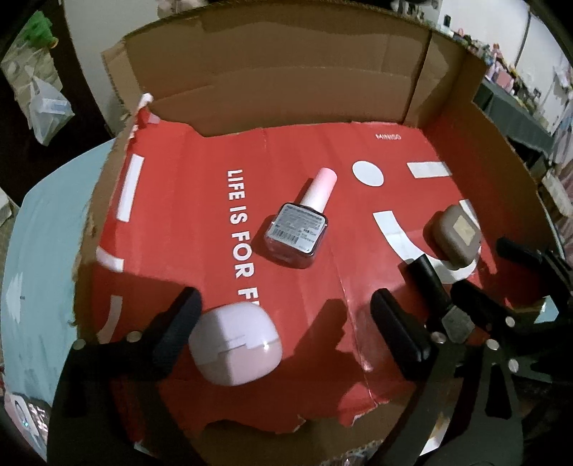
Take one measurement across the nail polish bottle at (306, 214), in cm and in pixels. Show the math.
Real size ≈ 3.1 cm
Opposite edges: (284, 204), (327, 225)
Apparent size = √((327 - 284)² + (225 - 204)²) = 48 px
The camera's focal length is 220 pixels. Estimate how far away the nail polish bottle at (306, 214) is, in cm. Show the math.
Depth = focal length · real size / apparent size = 220 · 3.1 / 48 = 14.2 cm
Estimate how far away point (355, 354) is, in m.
0.118
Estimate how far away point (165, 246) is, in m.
0.135
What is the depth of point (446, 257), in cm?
15.0
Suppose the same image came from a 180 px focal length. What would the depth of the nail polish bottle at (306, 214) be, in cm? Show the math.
Depth = focal length · real size / apparent size = 180 · 3.1 / 48 = 11.6 cm
